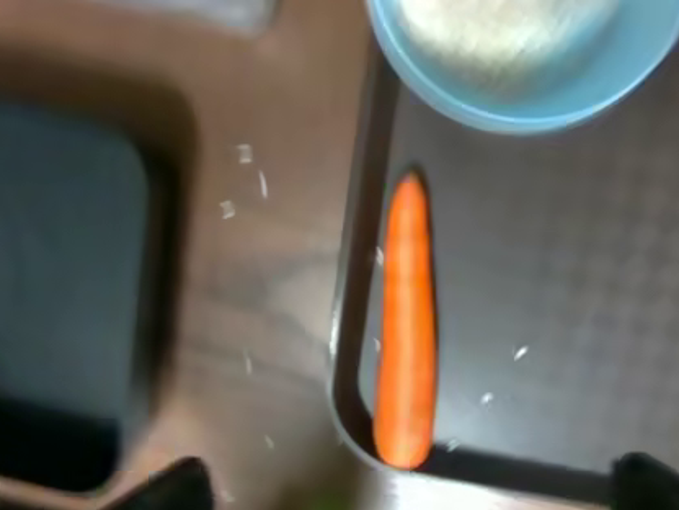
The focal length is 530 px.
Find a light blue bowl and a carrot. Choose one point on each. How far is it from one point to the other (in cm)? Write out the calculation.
Light blue bowl: pixel (629, 49), depth: about 20.6 cm
Carrot: pixel (403, 417), depth: about 26.0 cm
Offset in the image plane: about 17.9 cm
Depth offset = 26.0 - 20.6 = 5.4 cm
Straight-line distance = sqrt(offset in the image plane^2 + depth offset^2) = sqrt(17.9^2 + 5.4^2) = 18.7 cm
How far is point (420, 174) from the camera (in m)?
0.246
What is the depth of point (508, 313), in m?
0.260
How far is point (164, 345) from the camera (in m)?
0.282
